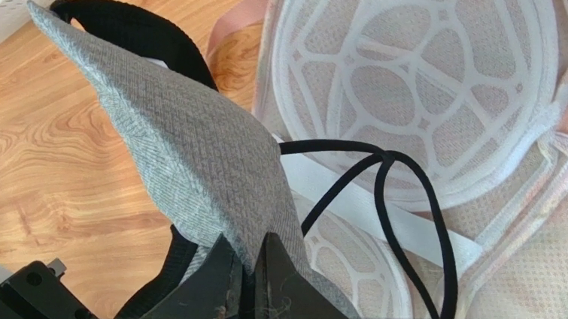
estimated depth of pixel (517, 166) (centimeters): 25.2
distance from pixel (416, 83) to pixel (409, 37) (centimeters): 2.5
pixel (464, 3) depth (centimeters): 24.8
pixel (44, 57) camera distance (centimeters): 48.0
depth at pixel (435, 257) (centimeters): 27.6
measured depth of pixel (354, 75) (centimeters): 28.5
